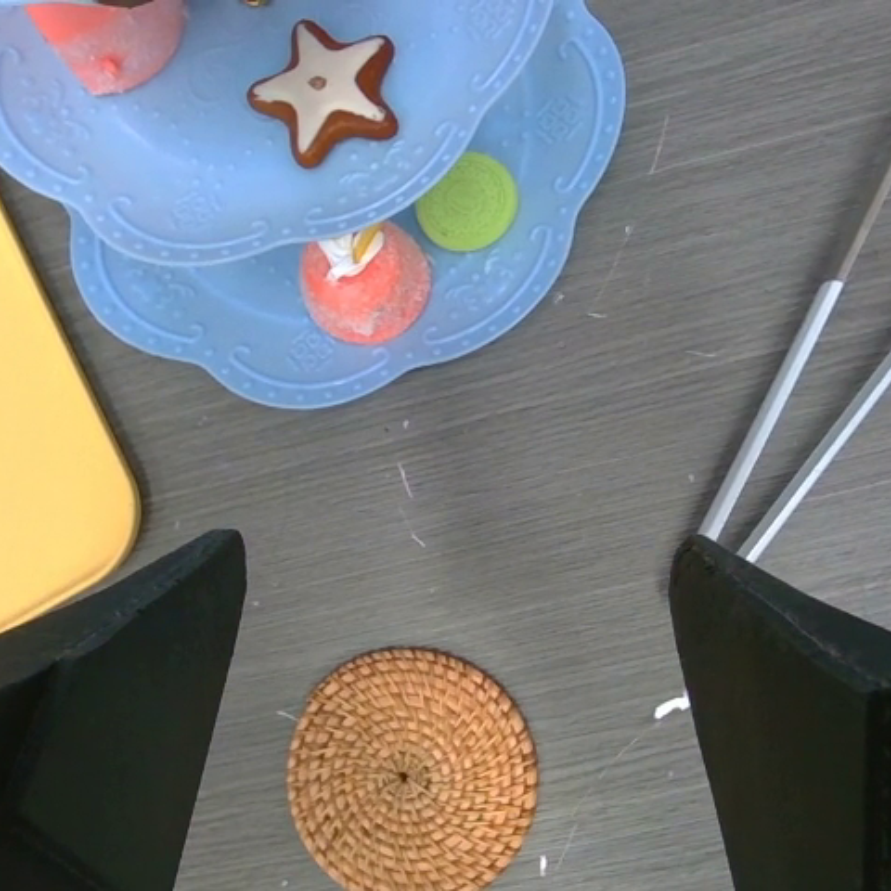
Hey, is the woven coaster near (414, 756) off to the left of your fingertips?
Yes
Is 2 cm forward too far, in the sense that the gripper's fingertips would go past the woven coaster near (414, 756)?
No
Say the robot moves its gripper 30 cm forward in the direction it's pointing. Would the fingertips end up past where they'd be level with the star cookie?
Yes
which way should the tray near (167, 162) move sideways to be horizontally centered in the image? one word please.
right
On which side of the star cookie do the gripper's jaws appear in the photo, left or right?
right
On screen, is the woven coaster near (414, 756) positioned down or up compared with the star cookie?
down
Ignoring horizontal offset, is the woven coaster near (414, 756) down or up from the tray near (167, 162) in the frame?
down
